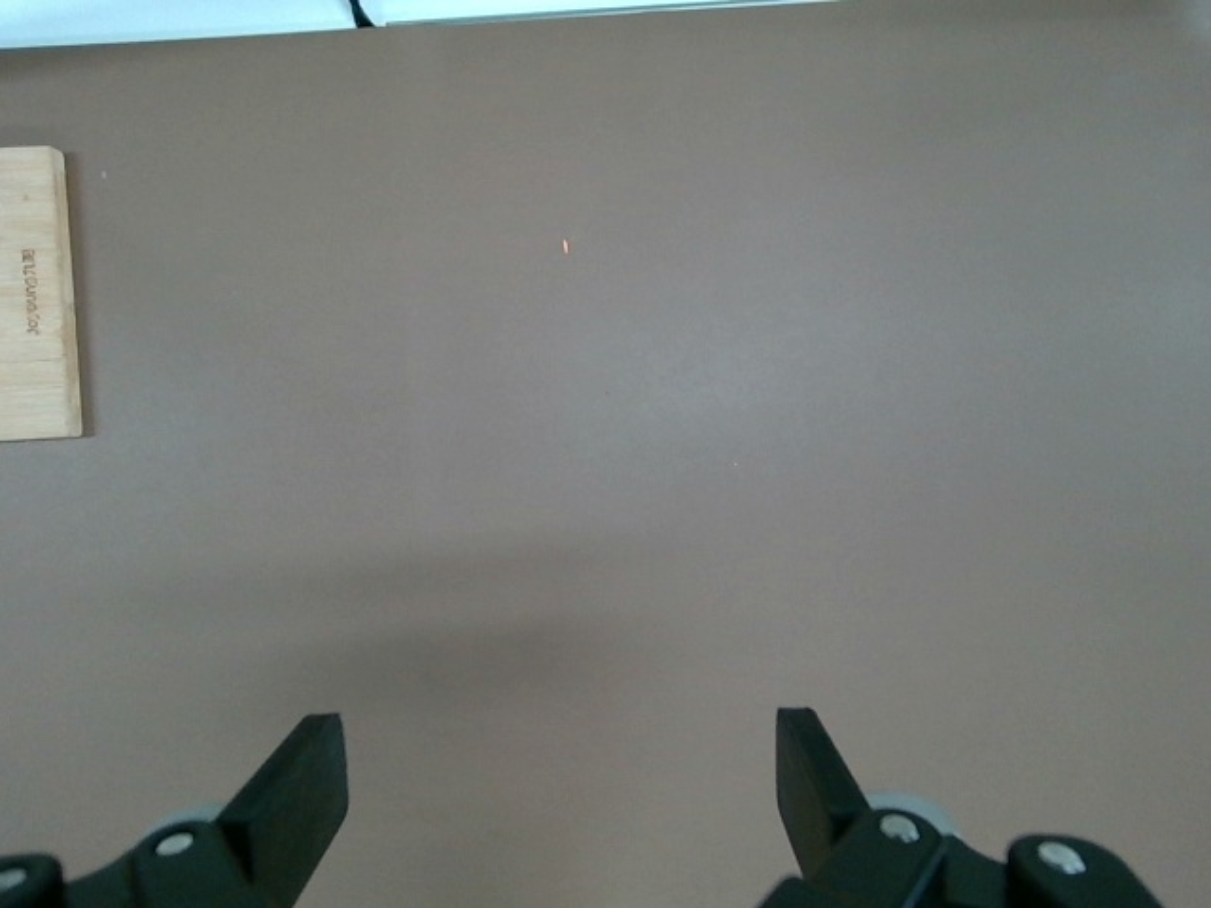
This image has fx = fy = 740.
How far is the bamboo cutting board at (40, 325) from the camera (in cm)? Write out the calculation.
Actual size ≈ 24.0 cm
Edges: (40, 148), (40, 437)
Apparent size = 437 - 148 = 289 px
Distance = focal length * actual size / apparent size = 740 * 24.0 / 289 = 61.5 cm
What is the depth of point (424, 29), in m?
0.61
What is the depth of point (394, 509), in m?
0.62
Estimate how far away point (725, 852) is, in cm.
62.5
